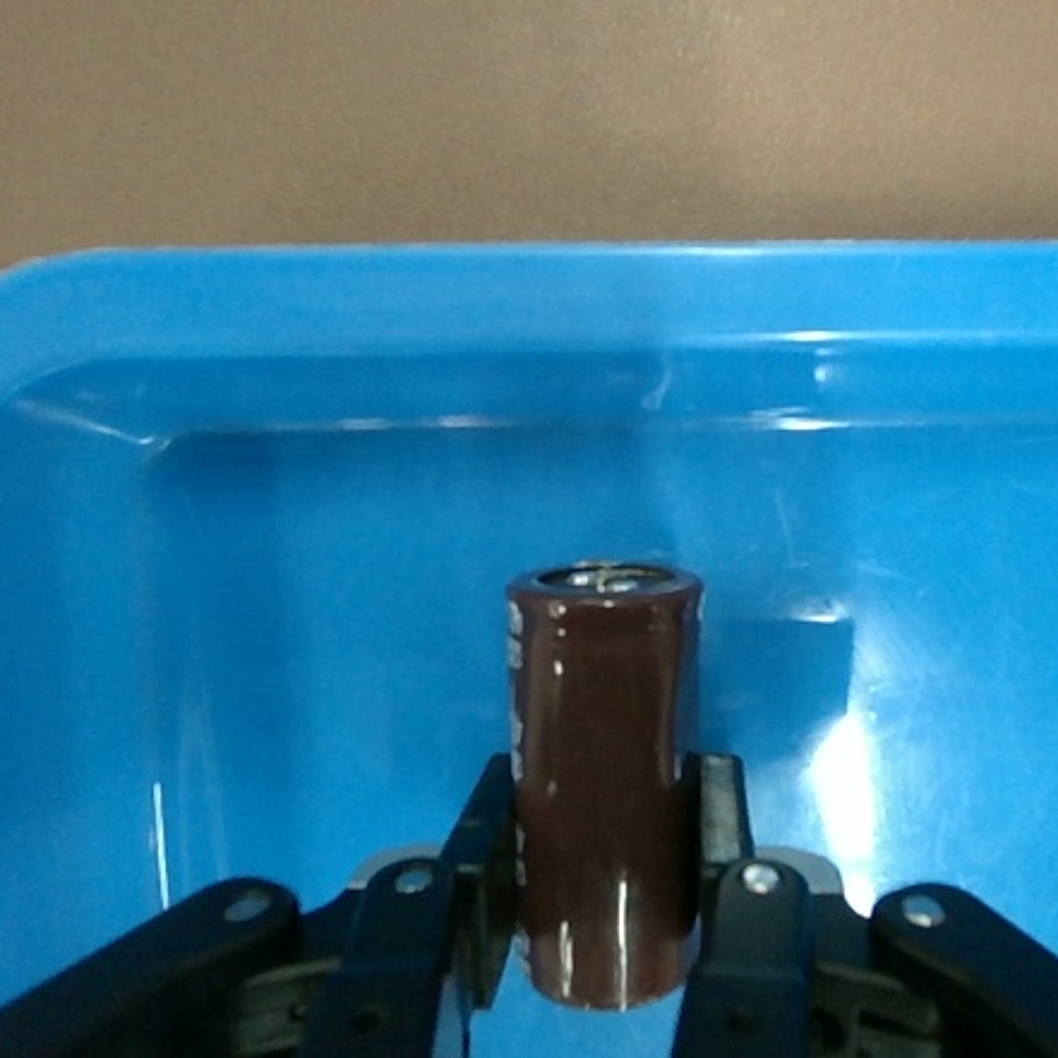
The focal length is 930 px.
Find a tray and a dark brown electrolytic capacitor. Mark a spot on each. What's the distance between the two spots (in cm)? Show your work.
Tray: pixel (221, 495), depth ≈ 15.0 cm
Dark brown electrolytic capacitor: pixel (605, 632), depth ≈ 12.3 cm
Offset in the image plane ≈ 6.7 cm
Depth offset = 15.0 − 12.3 = 2.7 cm
Straight-line distance = √(offset in the image plane² + depth offset²) = √(6.7² + 2.7²) = 7.2 cm
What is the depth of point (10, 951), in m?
0.134
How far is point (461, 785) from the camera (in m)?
0.156
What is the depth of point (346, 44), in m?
0.149
